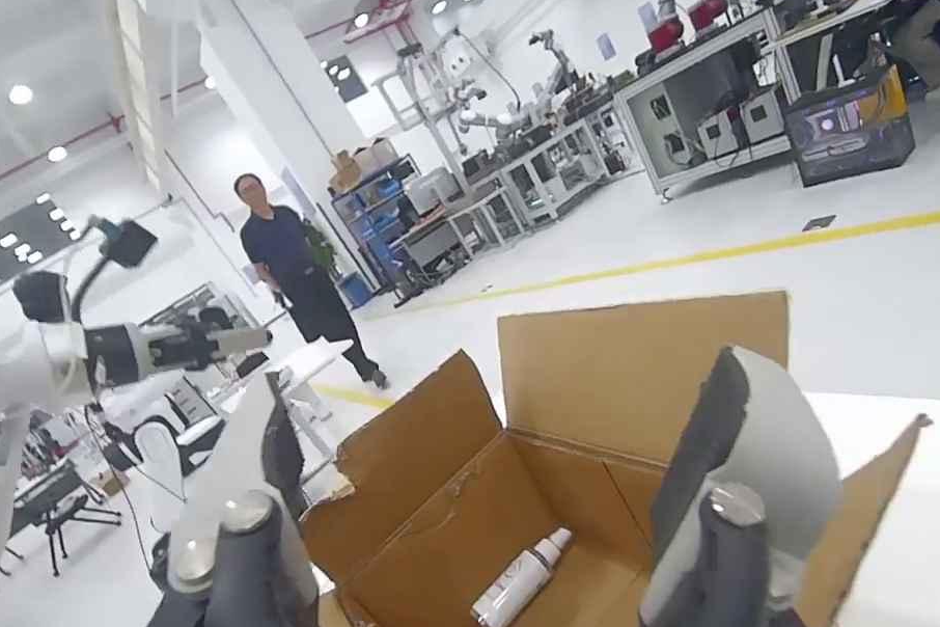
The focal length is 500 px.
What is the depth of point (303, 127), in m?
5.35
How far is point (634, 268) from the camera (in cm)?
290.6
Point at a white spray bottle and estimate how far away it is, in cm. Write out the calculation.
Pixel: (522, 585)
Edges: (481, 626), (568, 530)
Apparent span = sqrt((568 - 481)^2 + (626 - 530)^2) = 130 px
Real span: about 13.5 cm
Distance = focal length * real span / apparent span = 500 * 13.5 / 130 = 51.9 cm
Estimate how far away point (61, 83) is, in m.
5.53
